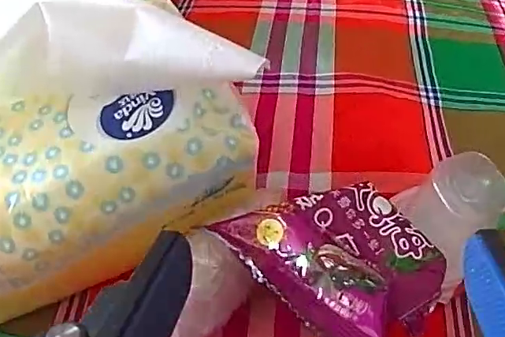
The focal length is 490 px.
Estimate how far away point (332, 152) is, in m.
0.200
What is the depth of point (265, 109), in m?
0.214
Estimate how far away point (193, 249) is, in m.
0.140
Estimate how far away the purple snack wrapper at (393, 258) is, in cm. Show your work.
Physical size ≈ 4.7 cm
Edge pixels: (334, 189), (434, 306)
Apparent size = sqrt((434 - 334)^2 + (306 - 189)^2) = 154 px
Depth = focal length * physical size / apparent size = 490 * 4.7 / 154 = 15.0 cm
